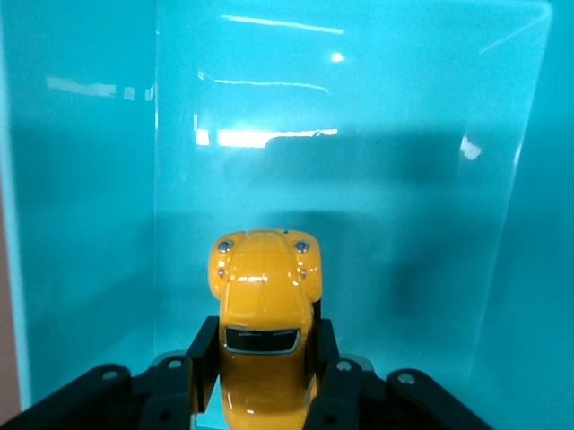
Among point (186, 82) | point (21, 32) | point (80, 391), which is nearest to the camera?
point (80, 391)

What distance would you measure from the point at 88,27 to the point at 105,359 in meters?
0.167

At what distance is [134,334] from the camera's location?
0.710ft

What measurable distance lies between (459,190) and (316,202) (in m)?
0.085

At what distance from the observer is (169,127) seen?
0.213 m

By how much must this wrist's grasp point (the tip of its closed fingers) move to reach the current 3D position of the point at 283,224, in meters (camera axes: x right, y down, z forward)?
(0.007, -0.059, 0.056)

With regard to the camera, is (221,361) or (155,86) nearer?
(221,361)

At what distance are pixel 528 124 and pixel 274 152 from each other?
0.471 ft

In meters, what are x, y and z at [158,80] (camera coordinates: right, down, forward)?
(-0.079, -0.083, 0.207)

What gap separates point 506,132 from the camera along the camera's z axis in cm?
19.4

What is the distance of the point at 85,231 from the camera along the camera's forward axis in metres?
0.166

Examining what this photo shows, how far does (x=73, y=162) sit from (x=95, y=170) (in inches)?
0.55

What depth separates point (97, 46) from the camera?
0.157 metres

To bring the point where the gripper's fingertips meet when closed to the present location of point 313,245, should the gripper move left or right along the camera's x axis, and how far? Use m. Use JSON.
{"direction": "right", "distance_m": 0.020}

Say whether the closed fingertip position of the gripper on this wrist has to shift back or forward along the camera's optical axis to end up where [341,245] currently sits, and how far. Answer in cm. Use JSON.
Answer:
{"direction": "forward", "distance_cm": 5.6}

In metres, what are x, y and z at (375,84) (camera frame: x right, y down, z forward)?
(0.049, -0.077, 0.198)

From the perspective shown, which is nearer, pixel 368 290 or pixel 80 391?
pixel 80 391

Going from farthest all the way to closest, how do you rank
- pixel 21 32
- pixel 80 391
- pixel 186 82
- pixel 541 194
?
pixel 186 82 → pixel 541 194 → pixel 21 32 → pixel 80 391

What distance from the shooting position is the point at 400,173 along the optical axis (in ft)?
0.680

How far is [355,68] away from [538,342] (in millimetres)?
180

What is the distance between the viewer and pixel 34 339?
142mm

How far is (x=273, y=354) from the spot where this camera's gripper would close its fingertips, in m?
0.035

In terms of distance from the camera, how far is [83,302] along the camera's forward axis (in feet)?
0.556

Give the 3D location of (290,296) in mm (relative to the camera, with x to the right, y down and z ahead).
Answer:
(0, 30, 135)

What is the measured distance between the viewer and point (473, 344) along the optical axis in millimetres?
225
